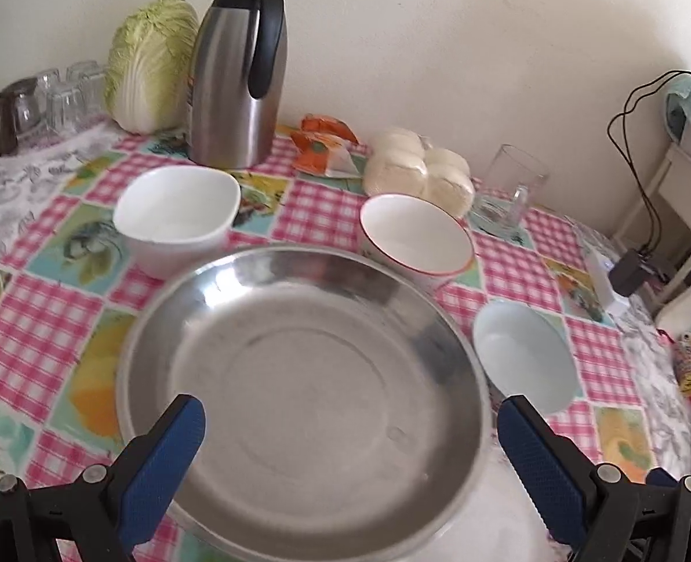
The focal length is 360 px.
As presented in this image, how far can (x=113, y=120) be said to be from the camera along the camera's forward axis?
0.46 m

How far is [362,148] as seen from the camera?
0.55 m

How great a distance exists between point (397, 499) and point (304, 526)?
0.191 feet

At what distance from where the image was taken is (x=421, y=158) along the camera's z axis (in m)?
0.45

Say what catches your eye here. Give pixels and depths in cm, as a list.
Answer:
- white square bowl [177, 212]: 32.9 cm
- strawberry-print bowl [414, 241]: 37.7 cm
- pale blue bowl [522, 357]: 29.7 cm
- steel thermos [240, 73]: 35.1 cm
- wide steel pan [304, 392]: 22.6 cm
- cabbage [151, 64]: 35.6 cm

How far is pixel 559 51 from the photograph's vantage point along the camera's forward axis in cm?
43.4

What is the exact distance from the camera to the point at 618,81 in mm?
439

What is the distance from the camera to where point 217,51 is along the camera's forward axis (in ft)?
1.08

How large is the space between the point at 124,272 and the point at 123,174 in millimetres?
180

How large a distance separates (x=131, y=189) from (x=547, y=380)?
412mm

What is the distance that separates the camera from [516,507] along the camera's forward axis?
0.21 m

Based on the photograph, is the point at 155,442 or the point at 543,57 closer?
the point at 155,442

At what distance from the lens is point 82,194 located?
1.109 ft

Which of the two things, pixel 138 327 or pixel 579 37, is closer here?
pixel 138 327

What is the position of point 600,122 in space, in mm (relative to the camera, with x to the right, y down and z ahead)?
(489, -314, 507)

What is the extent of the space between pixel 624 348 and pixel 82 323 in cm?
63.8

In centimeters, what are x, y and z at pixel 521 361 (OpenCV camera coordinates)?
(16.2, 7.2, 29.4)

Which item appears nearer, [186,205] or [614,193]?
[186,205]
